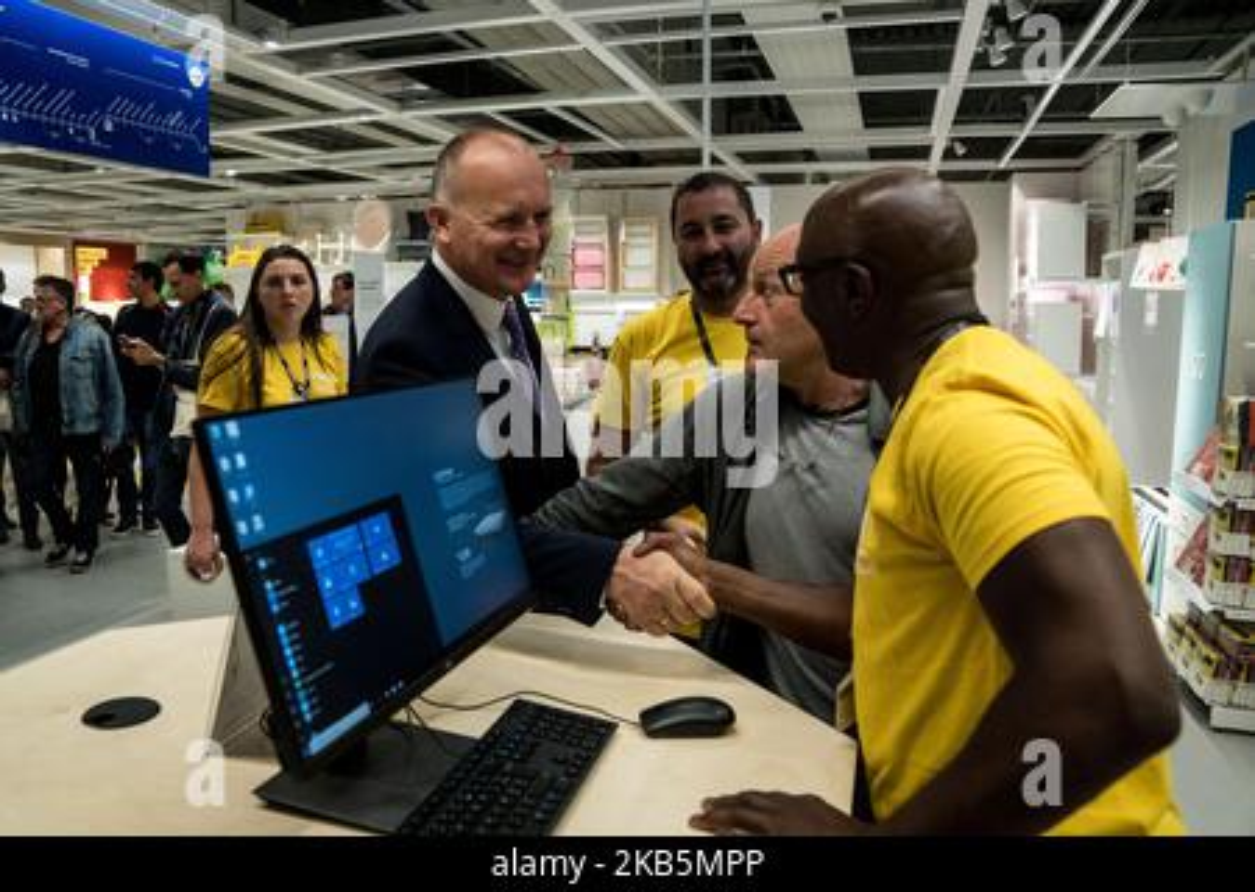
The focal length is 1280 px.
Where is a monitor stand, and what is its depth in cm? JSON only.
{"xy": [372, 779], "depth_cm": 134.4}
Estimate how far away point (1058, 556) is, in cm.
99.7
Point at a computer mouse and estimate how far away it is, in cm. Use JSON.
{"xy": [687, 717], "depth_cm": 147.6}
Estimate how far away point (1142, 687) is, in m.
0.990
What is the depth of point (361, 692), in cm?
126.5
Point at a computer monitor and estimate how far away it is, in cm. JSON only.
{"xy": [358, 564], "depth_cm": 128.7}
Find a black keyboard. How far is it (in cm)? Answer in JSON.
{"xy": [514, 776], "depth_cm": 134.3}
